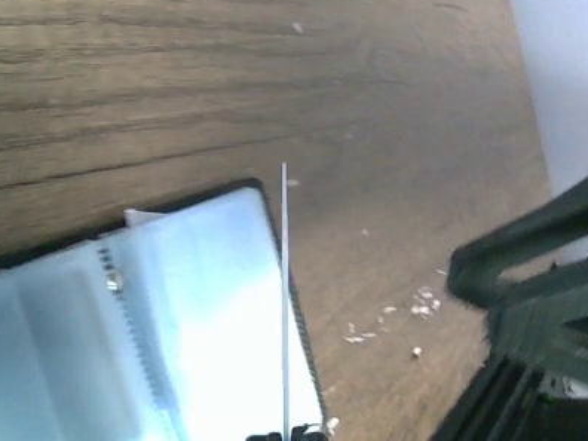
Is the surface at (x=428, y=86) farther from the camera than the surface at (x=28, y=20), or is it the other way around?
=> surface at (x=428, y=86)
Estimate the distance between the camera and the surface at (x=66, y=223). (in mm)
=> 161
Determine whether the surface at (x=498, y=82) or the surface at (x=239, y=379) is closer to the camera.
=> surface at (x=239, y=379)
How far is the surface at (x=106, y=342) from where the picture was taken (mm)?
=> 154
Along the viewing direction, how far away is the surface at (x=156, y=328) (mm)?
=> 169
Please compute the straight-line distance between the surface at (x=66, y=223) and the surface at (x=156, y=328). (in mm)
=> 39
